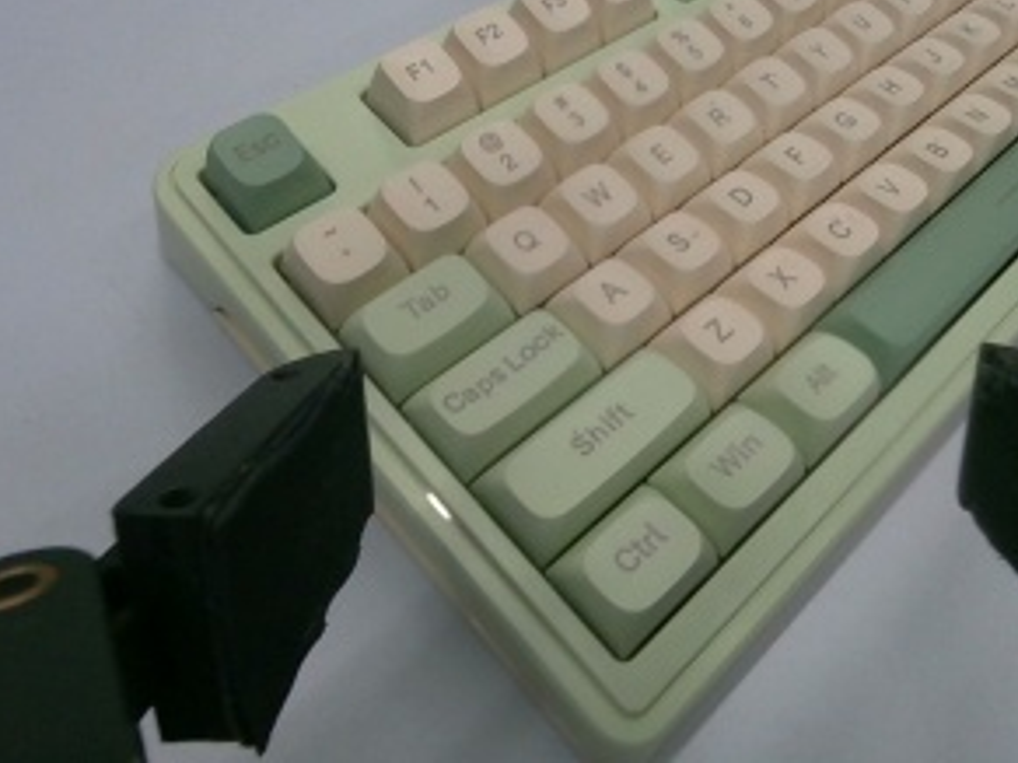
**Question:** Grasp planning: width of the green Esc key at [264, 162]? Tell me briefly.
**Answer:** About 1.8 cm, judging by the image.

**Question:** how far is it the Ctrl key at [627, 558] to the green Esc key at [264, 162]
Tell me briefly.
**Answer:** I'd say 9.7 cm.

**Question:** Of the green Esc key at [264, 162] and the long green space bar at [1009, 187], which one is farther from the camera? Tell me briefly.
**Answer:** The long green space bar is further away.

